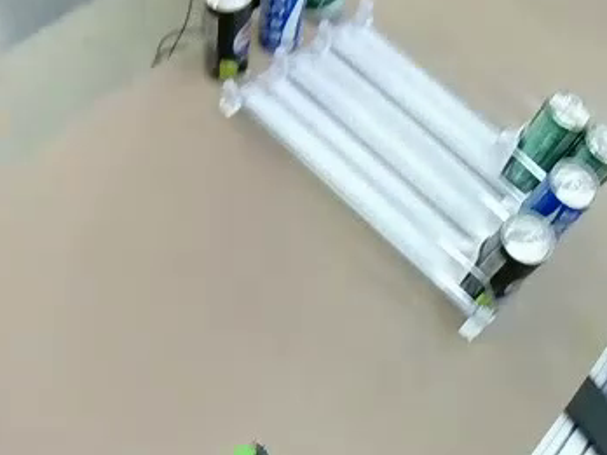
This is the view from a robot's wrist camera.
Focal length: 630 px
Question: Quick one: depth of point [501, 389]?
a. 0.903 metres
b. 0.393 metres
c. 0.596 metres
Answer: c

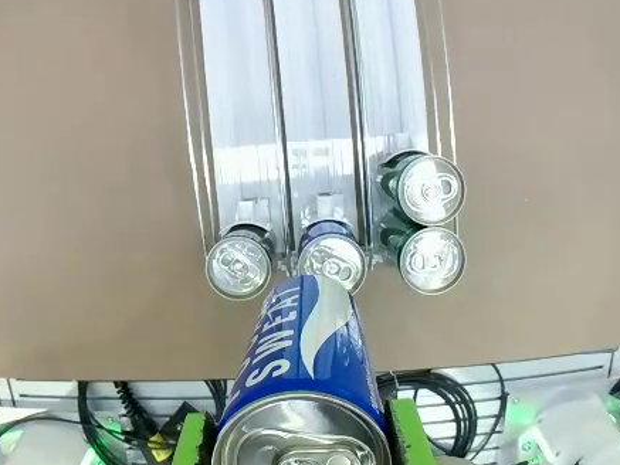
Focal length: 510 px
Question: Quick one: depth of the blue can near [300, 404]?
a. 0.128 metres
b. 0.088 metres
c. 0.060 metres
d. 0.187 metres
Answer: a

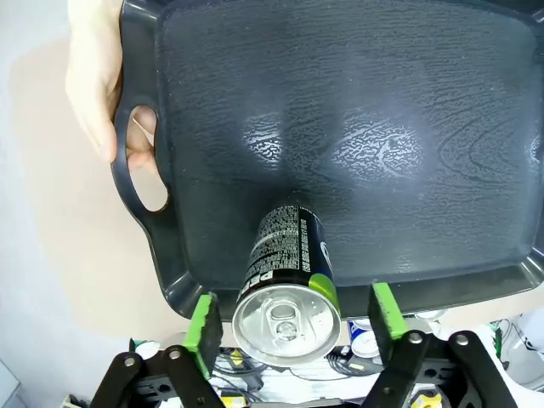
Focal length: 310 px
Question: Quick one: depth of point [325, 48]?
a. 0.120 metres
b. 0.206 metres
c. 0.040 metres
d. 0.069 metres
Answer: b

